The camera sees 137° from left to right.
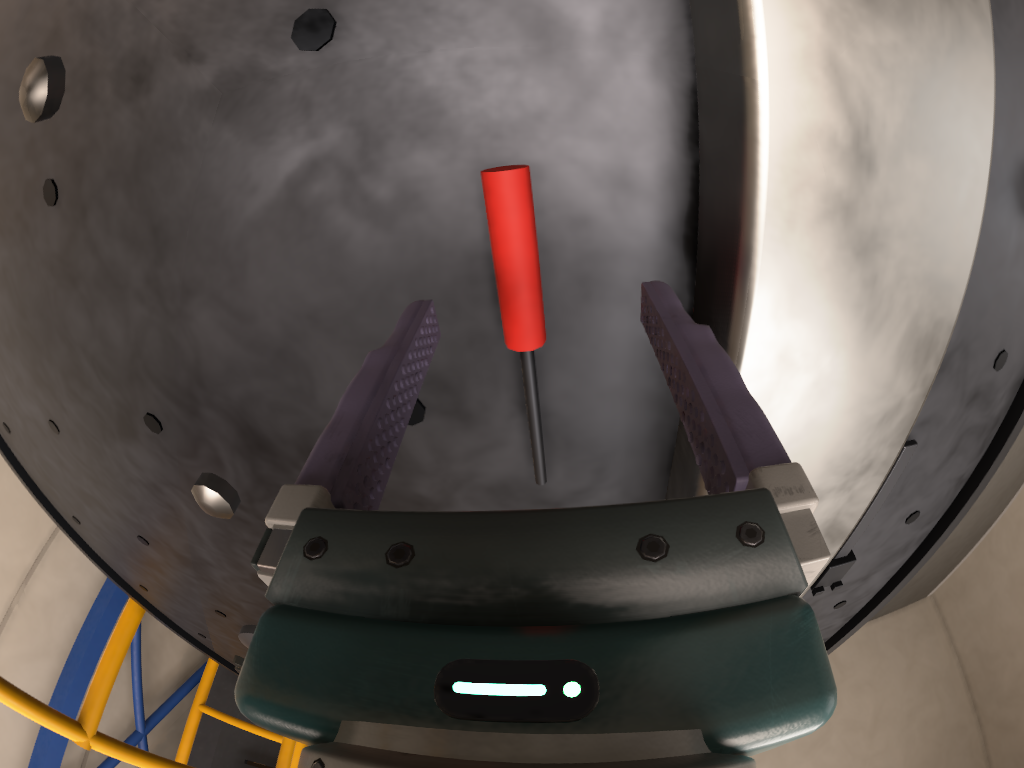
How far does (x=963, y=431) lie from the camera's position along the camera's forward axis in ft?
0.87

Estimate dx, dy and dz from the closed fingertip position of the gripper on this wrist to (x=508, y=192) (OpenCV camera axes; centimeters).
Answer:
(-1.2, -5.2, 0.6)

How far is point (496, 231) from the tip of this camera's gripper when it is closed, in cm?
4.6

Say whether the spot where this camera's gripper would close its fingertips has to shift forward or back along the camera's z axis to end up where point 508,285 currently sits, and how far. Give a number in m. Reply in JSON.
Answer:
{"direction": "forward", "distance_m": 0.032}

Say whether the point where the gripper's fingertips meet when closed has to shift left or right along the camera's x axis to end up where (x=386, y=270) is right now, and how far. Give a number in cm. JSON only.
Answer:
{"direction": "left", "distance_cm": 7.7}

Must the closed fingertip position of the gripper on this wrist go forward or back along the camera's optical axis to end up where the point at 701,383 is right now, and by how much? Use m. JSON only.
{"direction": "back", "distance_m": 0.065}

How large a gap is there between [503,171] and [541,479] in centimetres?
19.4

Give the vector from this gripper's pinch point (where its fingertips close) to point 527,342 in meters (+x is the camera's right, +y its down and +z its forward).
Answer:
(-0.002, 0.009, 0.049)

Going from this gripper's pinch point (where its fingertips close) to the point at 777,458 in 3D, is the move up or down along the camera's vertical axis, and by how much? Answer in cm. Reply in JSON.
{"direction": "down", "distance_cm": 4.5}

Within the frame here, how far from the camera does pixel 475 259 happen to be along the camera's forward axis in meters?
0.21

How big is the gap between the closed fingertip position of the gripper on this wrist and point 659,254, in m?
0.08

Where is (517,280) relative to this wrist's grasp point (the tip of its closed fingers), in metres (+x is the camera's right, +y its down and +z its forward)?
(-0.008, -0.018, 0.030)

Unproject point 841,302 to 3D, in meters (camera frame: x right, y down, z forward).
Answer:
(0.145, -0.036, 0.148)

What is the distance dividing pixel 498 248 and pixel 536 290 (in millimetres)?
28

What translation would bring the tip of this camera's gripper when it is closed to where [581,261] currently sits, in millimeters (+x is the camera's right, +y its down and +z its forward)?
(25, -32, 44)

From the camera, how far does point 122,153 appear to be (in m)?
0.16

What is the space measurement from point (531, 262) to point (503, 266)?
0.01 m

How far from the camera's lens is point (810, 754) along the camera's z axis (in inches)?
80.04

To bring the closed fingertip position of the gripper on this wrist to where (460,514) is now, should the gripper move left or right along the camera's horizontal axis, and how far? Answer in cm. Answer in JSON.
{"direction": "left", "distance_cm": 1.8}

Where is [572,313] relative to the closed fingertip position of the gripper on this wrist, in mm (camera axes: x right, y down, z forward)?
(22, -8, 61)
